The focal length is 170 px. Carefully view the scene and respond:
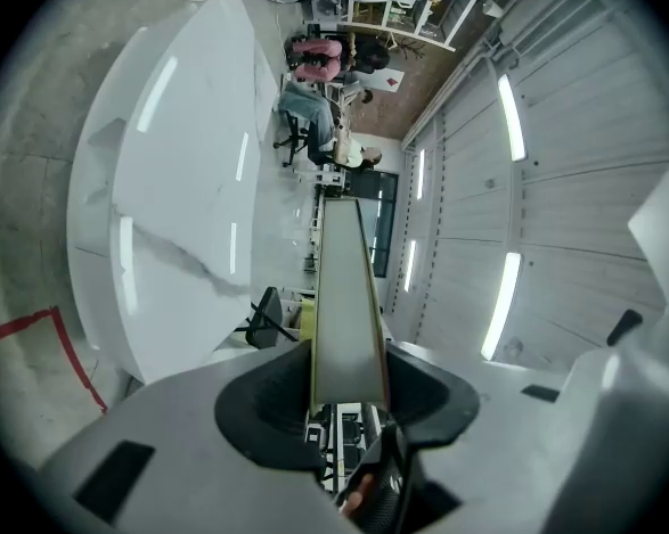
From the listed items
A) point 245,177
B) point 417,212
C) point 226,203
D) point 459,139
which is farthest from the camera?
point 417,212

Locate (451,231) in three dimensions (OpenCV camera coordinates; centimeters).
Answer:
(229.2, -67.3, 289.7)

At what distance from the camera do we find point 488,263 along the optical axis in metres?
1.972

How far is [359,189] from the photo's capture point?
4.471m

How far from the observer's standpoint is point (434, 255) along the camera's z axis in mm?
3493

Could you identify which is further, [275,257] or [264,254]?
[275,257]

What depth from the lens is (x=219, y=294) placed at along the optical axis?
49.3 centimetres

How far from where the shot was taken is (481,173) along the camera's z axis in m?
2.009

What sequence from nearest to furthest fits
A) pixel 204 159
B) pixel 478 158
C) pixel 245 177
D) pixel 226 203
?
pixel 204 159 → pixel 226 203 → pixel 245 177 → pixel 478 158

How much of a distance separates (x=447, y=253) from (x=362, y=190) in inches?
109.59

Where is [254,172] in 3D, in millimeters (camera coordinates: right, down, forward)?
(-316, -365, 586)

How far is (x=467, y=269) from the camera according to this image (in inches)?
94.99

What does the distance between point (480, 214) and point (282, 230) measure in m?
3.143

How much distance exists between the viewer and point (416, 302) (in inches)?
148.70

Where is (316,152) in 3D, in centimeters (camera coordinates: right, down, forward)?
(-22.7, -134.7, 177.0)

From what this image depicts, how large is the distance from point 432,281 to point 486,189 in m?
2.187

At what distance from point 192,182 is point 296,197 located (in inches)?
116.71

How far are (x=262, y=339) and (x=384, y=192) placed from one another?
4.643 metres

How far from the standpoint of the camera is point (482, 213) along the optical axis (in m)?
2.081

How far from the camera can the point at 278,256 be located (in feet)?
8.328

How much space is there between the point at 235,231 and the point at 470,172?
3583 millimetres

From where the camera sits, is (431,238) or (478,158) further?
(431,238)

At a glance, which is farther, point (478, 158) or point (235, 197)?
point (478, 158)
